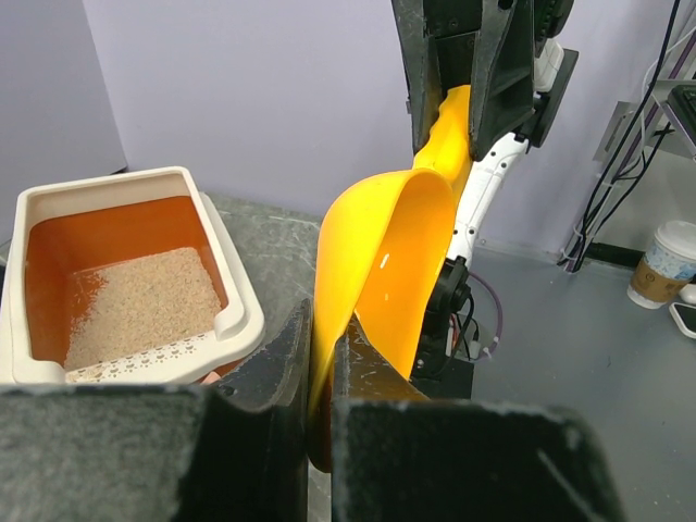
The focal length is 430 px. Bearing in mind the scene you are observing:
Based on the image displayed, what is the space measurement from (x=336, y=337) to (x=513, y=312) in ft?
2.264

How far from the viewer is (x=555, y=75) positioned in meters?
0.527

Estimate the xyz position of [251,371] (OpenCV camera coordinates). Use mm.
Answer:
(-20, 22, 88)

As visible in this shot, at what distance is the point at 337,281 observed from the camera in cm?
12.8

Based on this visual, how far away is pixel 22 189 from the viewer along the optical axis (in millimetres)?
787

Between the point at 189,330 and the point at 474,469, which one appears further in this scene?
the point at 189,330

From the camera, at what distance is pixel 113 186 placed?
66.7 centimetres

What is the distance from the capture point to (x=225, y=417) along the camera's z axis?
0.125 feet

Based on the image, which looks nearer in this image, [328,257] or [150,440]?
[150,440]

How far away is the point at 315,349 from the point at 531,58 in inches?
8.59

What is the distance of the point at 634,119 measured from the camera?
24.93 inches

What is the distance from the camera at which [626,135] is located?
65.5 cm

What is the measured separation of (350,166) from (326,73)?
0.607 ft

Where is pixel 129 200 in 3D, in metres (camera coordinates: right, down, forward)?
(-0.358, -0.104, 0.699)

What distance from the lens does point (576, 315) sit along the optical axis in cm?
73.7

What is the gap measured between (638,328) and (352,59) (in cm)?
68.1

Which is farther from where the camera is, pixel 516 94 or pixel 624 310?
pixel 624 310

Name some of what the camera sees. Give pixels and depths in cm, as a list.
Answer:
- litter (143, 306): 65.9 cm
